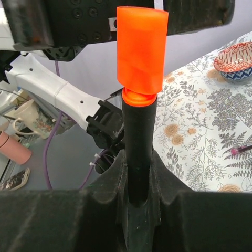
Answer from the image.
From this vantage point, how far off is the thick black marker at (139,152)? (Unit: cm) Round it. 11
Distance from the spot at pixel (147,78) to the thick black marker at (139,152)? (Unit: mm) 43
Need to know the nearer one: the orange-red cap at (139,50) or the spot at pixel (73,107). orange-red cap at (139,50)
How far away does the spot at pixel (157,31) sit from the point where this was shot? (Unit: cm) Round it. 8
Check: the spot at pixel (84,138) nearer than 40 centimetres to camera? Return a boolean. false
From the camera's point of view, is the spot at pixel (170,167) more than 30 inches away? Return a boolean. false
